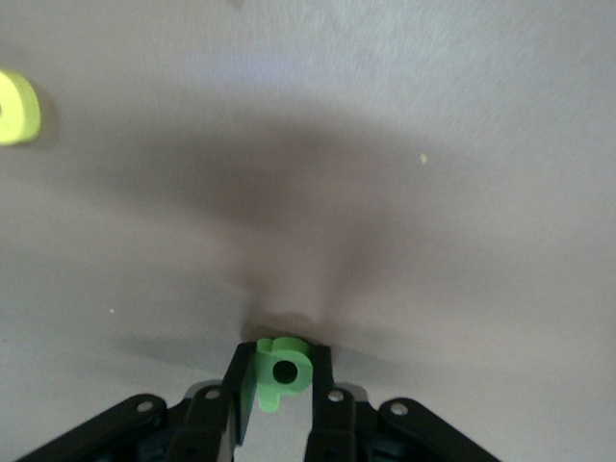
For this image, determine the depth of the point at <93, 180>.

Approx. 13.6 centimetres

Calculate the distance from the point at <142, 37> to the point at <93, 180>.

Approx. 5.3 centimetres

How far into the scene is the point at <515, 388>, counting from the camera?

Approx. 16.4 centimetres

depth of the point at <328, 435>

Approx. 9.3 centimetres

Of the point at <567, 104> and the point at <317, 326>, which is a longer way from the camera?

The point at <317, 326>

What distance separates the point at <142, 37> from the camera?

Approx. 12.0 centimetres

